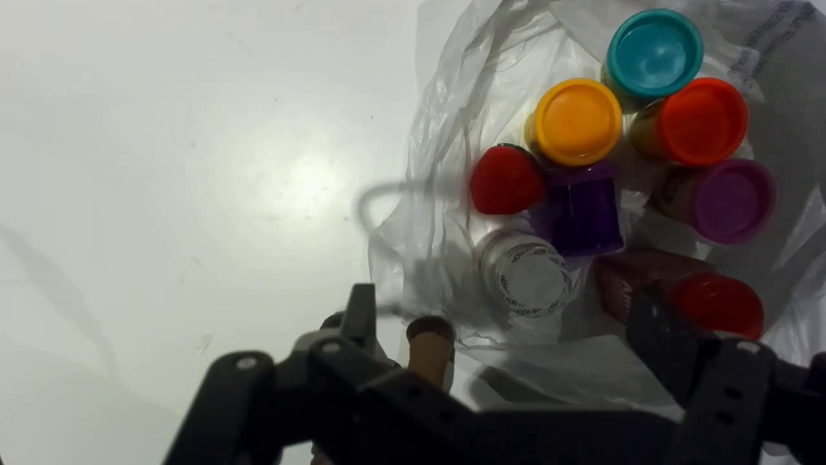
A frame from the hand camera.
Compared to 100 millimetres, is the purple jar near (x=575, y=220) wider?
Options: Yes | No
No

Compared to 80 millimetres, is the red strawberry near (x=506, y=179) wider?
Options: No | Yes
No

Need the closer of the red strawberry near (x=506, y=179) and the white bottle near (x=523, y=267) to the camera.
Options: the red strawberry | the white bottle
the white bottle

